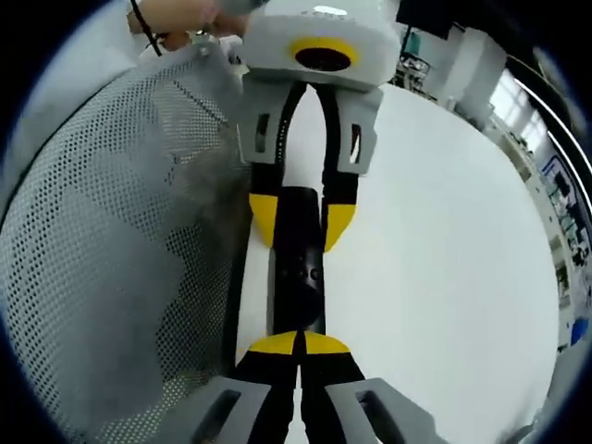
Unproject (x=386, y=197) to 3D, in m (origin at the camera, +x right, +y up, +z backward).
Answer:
(0.102, 0.044, -0.205)

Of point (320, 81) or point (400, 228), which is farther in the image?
point (400, 228)

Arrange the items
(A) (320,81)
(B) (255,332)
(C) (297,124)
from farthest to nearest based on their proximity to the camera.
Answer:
(C) (297,124)
(B) (255,332)
(A) (320,81)

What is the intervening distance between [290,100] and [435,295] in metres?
0.22

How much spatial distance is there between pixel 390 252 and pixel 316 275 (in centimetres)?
8.0

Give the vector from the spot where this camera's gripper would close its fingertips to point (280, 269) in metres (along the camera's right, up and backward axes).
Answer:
(-0.024, 0.028, -0.027)

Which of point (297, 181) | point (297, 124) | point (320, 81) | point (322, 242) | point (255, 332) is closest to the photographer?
point (320, 81)

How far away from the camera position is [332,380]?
5.7 centimetres

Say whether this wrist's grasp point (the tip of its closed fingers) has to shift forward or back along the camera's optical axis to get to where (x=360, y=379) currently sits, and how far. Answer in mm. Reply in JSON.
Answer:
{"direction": "back", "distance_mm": 72}

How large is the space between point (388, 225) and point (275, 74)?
0.17 m

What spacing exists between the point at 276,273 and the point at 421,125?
0.45 m

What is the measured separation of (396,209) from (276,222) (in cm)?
13.7

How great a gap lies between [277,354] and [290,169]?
0.18 m

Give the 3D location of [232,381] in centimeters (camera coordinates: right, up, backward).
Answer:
(-2.2, -5.0, -5.1)

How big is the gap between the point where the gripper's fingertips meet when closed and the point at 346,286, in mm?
44

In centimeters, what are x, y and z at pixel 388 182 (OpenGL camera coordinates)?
(11.2, 6.6, -21.7)

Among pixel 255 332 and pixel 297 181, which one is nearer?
pixel 255 332

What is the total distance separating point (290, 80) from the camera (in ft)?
0.31

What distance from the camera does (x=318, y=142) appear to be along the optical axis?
236mm

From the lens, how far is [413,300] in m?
0.15

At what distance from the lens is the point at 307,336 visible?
100mm

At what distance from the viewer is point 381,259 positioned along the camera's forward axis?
17.1 centimetres

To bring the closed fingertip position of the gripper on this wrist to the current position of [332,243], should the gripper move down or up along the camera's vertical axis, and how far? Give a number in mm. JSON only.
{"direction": "up", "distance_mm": 49}

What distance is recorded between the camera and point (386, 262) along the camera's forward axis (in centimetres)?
17.0

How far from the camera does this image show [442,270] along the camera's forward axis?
0.17 meters

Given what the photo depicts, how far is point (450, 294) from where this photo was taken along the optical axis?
160 millimetres

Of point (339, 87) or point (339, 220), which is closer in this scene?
point (339, 87)
